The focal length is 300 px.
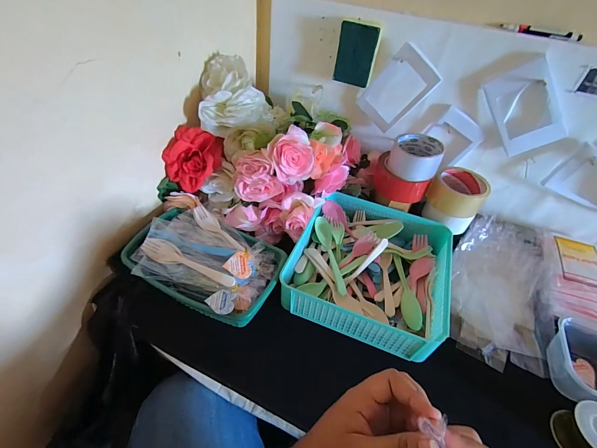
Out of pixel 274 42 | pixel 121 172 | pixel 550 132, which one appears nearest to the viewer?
pixel 121 172

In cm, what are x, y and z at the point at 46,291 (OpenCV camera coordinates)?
(-34.0, 9.1, 41.2)

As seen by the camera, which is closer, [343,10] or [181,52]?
[181,52]

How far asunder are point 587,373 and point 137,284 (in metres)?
0.722

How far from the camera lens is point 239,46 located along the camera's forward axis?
0.612m

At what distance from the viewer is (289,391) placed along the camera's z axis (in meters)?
0.698

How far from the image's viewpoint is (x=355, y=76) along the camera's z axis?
22.68 inches

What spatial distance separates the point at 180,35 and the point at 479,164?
578mm

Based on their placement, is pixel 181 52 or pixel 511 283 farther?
pixel 511 283

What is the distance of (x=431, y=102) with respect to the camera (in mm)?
578

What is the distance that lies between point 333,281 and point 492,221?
0.379m

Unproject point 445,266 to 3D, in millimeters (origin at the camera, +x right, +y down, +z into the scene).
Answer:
(244, 71, 506)

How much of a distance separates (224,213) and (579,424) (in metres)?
0.585

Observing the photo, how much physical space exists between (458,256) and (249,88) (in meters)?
0.489

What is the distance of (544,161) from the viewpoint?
542 mm

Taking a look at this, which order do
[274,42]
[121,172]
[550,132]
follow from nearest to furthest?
[121,172]
[550,132]
[274,42]

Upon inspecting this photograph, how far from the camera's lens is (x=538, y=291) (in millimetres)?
534

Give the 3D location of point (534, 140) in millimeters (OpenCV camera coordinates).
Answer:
(413, -145, 533)

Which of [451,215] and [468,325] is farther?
[451,215]

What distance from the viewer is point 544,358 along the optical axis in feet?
1.549

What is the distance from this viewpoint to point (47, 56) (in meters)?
0.332

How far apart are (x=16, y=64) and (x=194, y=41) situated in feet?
0.844

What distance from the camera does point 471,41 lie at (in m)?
0.502
